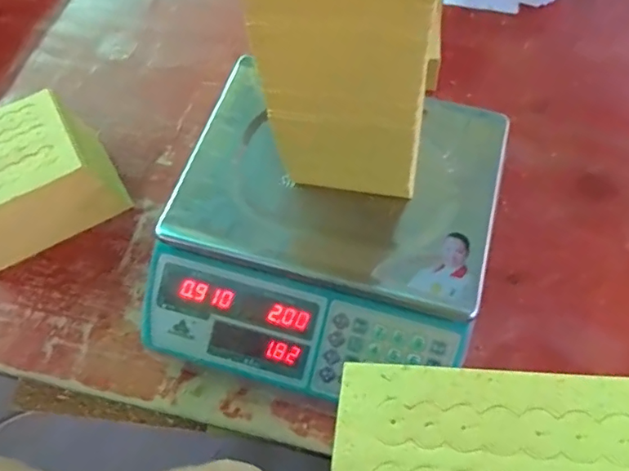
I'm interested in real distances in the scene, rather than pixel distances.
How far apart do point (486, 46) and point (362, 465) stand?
615 mm

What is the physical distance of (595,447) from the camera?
0.749 feet

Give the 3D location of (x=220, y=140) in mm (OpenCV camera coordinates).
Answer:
(-90, -92, 507)

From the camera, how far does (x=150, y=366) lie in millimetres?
522

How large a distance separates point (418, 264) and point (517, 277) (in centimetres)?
16.8

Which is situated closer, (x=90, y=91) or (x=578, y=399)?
(x=578, y=399)

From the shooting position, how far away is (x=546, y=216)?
0.577 m

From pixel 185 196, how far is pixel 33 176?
15.2 cm

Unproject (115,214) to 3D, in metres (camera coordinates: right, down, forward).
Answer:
(-0.219, -0.024, 0.592)

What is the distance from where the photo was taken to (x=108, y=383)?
52.2 centimetres

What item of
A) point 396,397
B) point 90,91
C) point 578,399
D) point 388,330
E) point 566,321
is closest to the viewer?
point 578,399

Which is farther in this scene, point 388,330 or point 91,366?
point 91,366

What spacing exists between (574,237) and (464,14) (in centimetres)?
36.3

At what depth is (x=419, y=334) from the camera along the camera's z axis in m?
0.448

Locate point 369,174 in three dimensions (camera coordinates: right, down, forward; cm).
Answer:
(5.0, -5.4, 44.7)

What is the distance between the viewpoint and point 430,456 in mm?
251

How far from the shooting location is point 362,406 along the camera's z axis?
0.273 metres

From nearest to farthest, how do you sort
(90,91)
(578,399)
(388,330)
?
(578,399) → (388,330) → (90,91)

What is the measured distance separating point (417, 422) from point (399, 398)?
1.5 centimetres

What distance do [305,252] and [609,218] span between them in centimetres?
36.9

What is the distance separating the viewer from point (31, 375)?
0.521 metres

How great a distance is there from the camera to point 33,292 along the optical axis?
55.9cm

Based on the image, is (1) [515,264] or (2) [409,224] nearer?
(2) [409,224]
